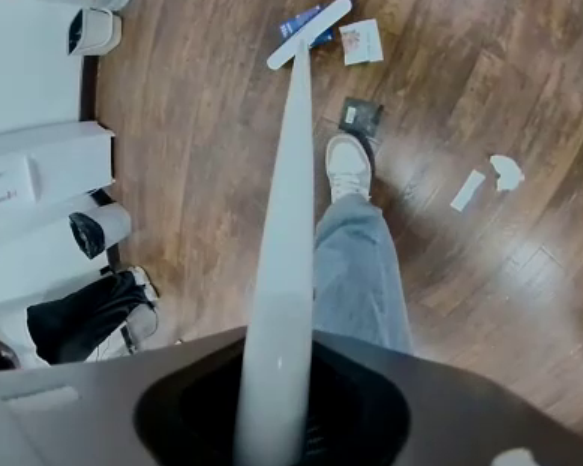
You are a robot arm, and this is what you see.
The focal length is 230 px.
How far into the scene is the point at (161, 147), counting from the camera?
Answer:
Maybe 31.5 inches.
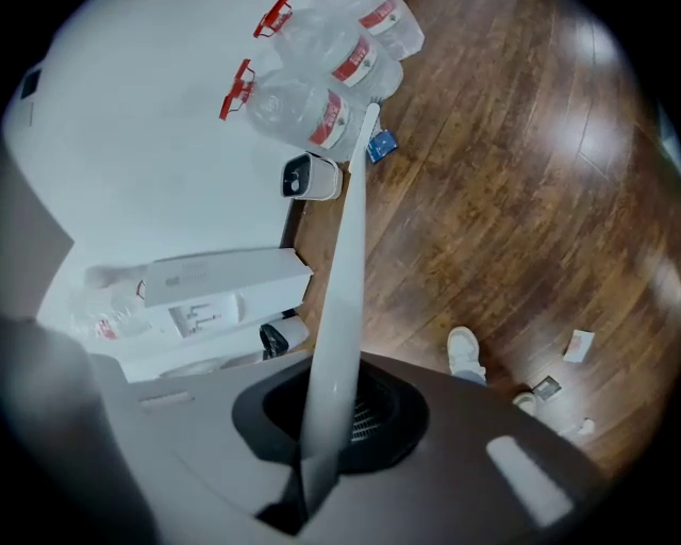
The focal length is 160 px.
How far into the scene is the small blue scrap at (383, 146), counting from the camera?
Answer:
Maybe 20.1 inches.
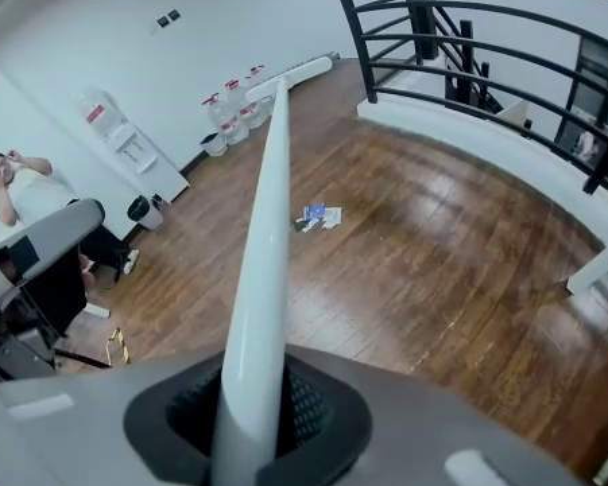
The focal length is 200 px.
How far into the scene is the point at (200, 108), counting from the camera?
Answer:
Maybe 65.5 inches.
